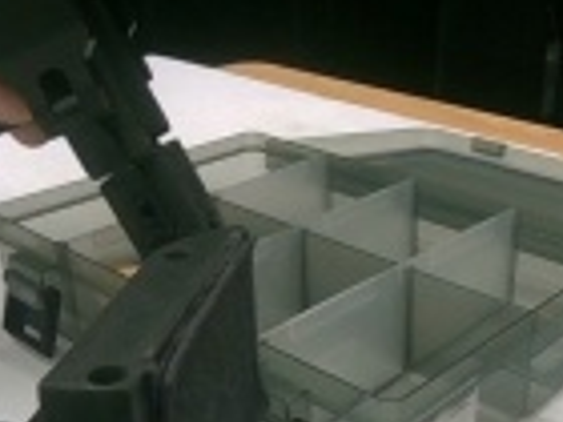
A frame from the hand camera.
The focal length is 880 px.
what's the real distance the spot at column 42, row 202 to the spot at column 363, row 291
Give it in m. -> 0.146 metres
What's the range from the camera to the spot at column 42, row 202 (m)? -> 0.351 metres
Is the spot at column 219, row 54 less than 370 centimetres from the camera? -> Yes
